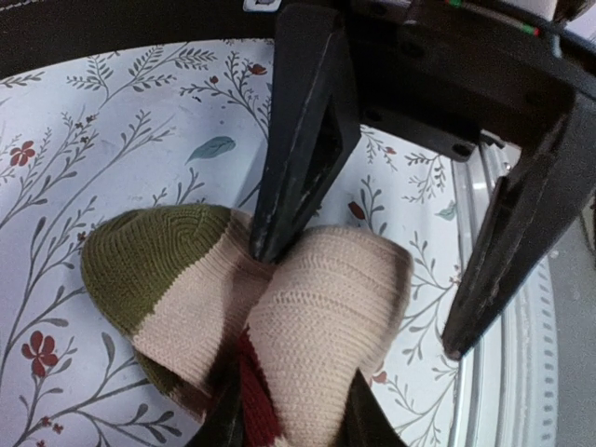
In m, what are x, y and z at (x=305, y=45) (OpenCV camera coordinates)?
(0.003, -0.048, 0.079)

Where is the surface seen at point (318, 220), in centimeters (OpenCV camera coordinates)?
(1.1, 0.1, 14.8)

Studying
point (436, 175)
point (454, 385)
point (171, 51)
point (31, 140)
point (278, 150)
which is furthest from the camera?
point (436, 175)

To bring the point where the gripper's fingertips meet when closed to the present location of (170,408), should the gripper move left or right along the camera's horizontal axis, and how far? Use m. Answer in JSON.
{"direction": "left", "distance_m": 0.043}

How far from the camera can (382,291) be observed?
86 millimetres

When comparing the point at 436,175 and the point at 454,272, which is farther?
the point at 436,175

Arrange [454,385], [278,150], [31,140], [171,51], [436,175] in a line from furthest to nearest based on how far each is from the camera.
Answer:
[436,175] → [171,51] → [454,385] → [31,140] → [278,150]

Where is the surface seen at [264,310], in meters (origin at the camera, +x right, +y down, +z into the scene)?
(-0.008, 0.024, 0.082)

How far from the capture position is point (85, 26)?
122 mm

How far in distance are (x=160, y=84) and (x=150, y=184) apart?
0.205 feet

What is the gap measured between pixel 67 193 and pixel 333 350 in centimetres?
11.6

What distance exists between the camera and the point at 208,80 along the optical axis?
6.32 inches

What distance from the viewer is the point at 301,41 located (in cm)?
7.9

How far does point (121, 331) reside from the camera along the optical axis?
7.6cm

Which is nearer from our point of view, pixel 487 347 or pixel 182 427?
pixel 182 427

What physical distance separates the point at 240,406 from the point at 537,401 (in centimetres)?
21.8

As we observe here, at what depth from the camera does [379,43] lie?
89mm

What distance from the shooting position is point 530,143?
87mm

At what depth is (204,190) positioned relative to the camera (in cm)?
13.2

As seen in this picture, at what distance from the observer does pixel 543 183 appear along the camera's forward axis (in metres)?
0.060

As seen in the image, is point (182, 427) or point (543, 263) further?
point (543, 263)

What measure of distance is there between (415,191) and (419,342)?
9.0 cm

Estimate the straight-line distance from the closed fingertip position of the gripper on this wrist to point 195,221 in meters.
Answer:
0.062

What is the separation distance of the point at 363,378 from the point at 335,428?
1.8 cm

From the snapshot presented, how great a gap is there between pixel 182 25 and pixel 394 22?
13.7 cm

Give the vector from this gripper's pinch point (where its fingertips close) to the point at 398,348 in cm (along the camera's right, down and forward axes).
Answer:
(4.8, 0.8, 4.1)

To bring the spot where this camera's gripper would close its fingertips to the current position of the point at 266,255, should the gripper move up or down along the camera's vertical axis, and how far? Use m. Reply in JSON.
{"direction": "up", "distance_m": 0.041}
